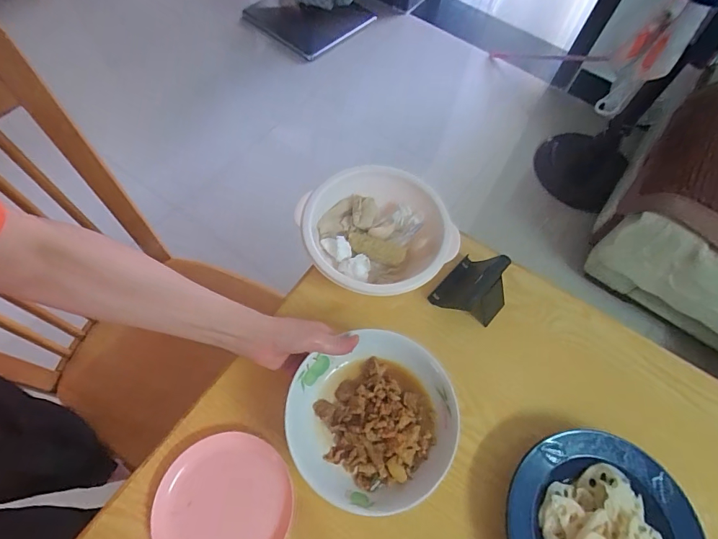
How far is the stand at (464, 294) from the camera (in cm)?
57.1
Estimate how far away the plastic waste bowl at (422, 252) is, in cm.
57.5
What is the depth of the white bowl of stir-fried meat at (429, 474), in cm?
43.8
